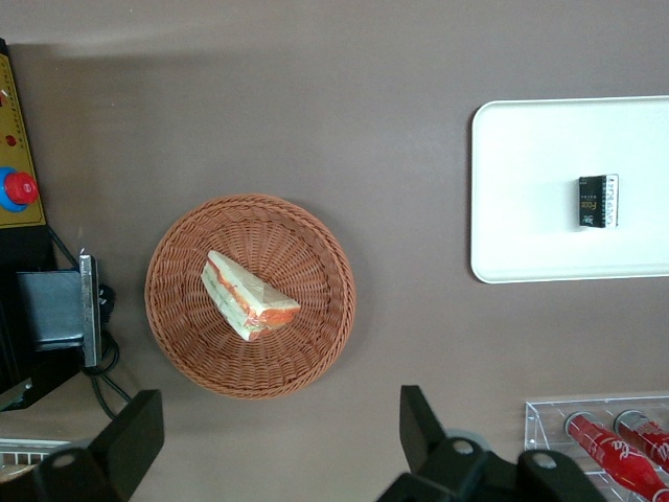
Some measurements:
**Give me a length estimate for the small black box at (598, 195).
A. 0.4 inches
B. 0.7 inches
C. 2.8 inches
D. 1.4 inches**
C

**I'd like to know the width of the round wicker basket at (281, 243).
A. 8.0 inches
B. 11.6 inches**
B

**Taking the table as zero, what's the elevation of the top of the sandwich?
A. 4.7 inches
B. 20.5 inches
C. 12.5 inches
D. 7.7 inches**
A

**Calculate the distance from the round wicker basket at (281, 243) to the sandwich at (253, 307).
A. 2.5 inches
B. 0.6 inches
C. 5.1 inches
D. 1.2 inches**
C

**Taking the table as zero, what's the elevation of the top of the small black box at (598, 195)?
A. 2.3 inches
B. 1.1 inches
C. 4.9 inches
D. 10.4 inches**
A

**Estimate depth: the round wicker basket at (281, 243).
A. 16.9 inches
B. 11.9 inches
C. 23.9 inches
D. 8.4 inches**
C

